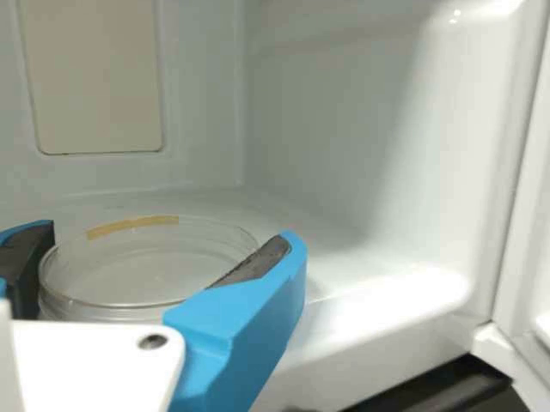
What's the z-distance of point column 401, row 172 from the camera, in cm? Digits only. 21.6
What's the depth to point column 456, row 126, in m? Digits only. 0.183
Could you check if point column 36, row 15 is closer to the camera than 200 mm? No.
